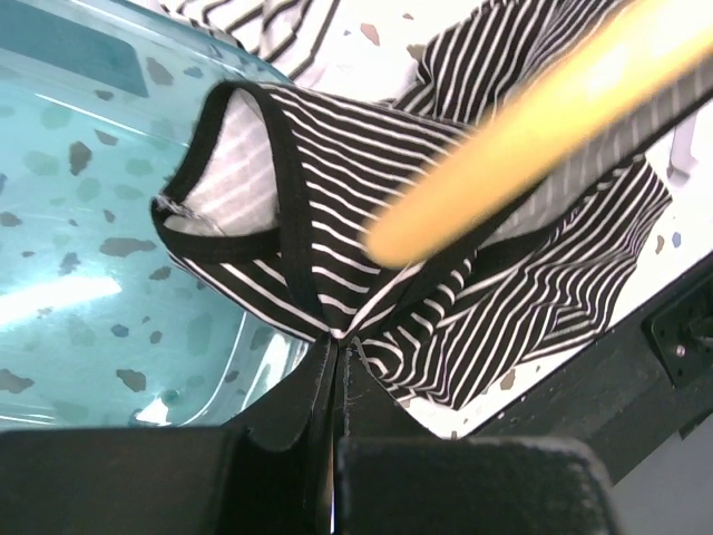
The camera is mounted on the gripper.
Not the pixel distance, the real one: how far is the surface at 284,54 from the surface at 129,239 (cm)?
Approximately 15.9 centimeters

Kindly provide the distance between the surface at 672,229 and the surface at 663,280. Use cm.
Approximately 5.0 centimeters

Camera-wise, the surface at 634,276 or the surface at 129,239, which is closer?
The surface at 129,239

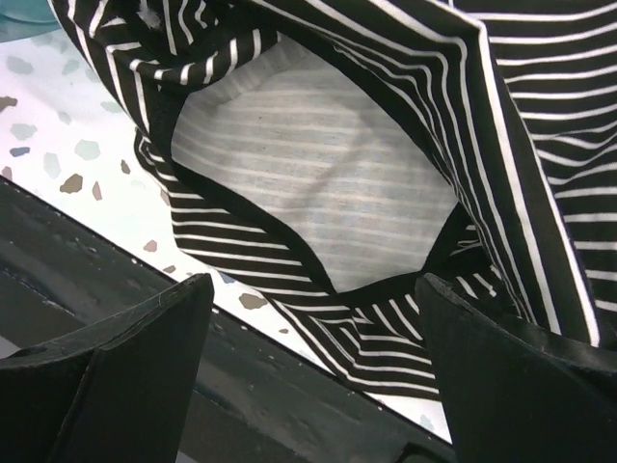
Not the pixel distance, the real one: how far is the surface at 234,192 from the surface at 428,98 (cm)?
Approximately 12.0 centimeters

Kindly provide the distance between the surface at 118,43 and the surface at 133,257. Use cm.
Approximately 15.8 centimeters

Camera-wise, the surface at 289,420 or the surface at 393,68, which is closer?
The surface at 393,68

